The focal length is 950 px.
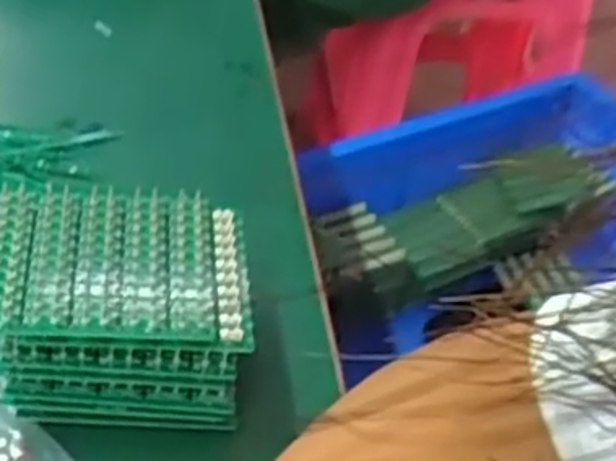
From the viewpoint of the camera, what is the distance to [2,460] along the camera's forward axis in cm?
34.4

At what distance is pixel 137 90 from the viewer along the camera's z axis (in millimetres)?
611

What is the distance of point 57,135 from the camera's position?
0.505m

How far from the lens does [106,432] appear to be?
37.0 cm

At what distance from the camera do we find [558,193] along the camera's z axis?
3.437 feet

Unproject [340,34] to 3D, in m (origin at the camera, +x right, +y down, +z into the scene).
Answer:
(0.040, -0.268, 1.364)

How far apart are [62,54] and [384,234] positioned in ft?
1.463

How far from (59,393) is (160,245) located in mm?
71

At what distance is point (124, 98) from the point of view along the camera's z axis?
60.0 cm

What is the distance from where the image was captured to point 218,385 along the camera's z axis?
360 mm

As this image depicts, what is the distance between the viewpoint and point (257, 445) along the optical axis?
1.290 ft

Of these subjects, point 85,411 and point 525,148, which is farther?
point 525,148

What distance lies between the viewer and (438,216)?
101.1 cm

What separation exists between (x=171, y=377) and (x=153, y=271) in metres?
0.042

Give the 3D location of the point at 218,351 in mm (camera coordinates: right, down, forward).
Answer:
(-34, 45, 352)

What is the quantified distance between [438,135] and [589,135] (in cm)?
18.9

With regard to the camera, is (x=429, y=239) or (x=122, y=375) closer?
(x=122, y=375)

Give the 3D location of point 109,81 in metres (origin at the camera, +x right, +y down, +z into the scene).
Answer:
(-0.126, -0.093, 0.600)

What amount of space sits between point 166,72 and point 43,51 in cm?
8.0

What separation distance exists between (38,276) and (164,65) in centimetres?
29.9
